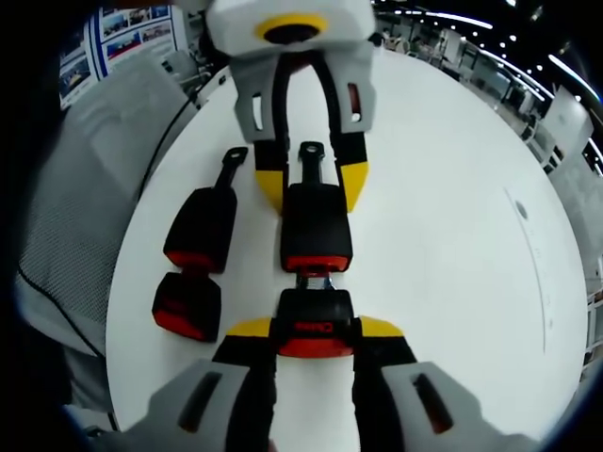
**Question:** Compute the depth of point (226, 321) in camera coordinates.
**Answer:** Approx. 13.2cm.

**Question:** In this picture, how far from the camera is point (445, 225)?
**Answer:** Approx. 18.0cm.

**Question:** How much distance lies between point (226, 321) and point (445, 225), point to point?
**Answer:** Approx. 23.0cm.

**Question:** Can you tell if point (373, 143) is closer to the camera than point (453, 272)? (yes/no)
**Answer:** No.

**Question:** Find the distance between point (442, 293) and the camera.
**Answer:** Approx. 14.4cm.

**Question:** Is point (249, 272) less than 20cm out from the lens? (yes/no)
**Answer:** Yes.

**Question:** Tell me how far into the scene point (161, 260) sits, measured from the camera.
**Answer:** Approx. 15.3cm.

